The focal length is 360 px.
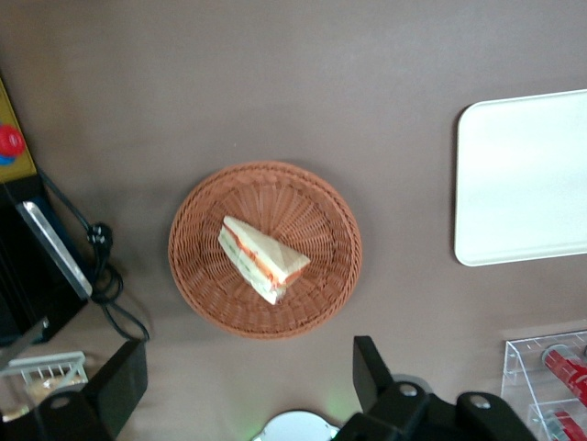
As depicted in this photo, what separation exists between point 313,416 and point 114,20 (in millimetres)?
744

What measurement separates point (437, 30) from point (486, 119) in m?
0.149

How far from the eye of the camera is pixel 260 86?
514 mm

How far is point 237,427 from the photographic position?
2.348 feet

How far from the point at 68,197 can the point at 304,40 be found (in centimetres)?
43.6

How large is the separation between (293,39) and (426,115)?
0.223 meters

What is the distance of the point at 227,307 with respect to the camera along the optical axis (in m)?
0.596

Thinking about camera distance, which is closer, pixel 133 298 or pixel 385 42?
pixel 385 42

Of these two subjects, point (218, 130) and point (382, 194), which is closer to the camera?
point (218, 130)

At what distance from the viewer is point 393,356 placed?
2.190ft

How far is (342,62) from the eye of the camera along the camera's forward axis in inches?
19.89

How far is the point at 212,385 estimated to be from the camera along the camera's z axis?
0.682 meters

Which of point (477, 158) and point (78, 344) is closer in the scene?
point (477, 158)

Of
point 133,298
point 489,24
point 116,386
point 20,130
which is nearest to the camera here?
point 116,386

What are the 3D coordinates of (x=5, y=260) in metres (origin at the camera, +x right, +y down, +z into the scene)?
(-0.378, 0.046, 0.461)

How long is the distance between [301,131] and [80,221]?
38.1 cm

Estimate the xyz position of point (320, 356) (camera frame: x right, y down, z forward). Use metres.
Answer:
(0.046, 0.246, 0.665)

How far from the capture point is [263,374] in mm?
676

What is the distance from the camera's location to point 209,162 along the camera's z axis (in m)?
0.547

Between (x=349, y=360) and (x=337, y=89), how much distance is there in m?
0.478

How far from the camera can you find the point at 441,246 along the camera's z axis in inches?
23.57

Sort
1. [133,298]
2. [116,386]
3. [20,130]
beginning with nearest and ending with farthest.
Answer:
[116,386] < [20,130] < [133,298]

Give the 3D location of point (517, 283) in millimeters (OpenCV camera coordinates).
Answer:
(391, 102, 623)
